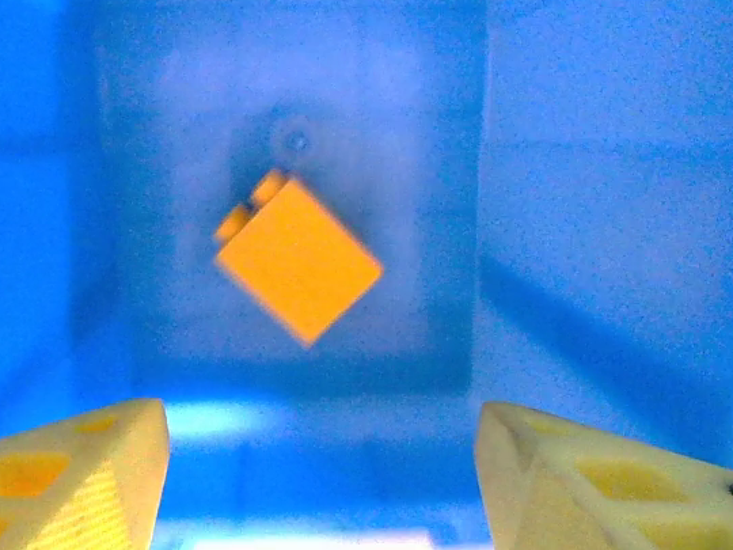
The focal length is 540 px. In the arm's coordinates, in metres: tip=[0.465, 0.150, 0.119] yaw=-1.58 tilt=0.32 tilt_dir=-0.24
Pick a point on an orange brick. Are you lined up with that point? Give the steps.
Orange brick: pixel (299, 255)
Spot straight below the gripper: (306, 316)
Gap right in the image ≈ -0.002 m
Gap up in the image ≈ 0.018 m
Image right, in the arm's axes = (cos(yaw), sin(yaw)) = (cos(-1.58), sin(-1.58)) = (-0.009, -1.000)
Image up, in the arm's axes = (-sin(yaw), cos(yaw)) = (1.000, -0.009)
Move = gap right * image right + gap up * image up = -0.002 * (-0.009, -1.000) + 0.018 * (1.000, -0.009) = (0.018, 0.002) m
New position = tip + move = (0.465, 0.150) + (0.018, 0.002) = (0.483, 0.152) m
Distance to move = sqrt(0.018^2 + 0.002^2) = 0.018 m
Lined up (within 0.02 m)? 0.018 < 0.02, so yes
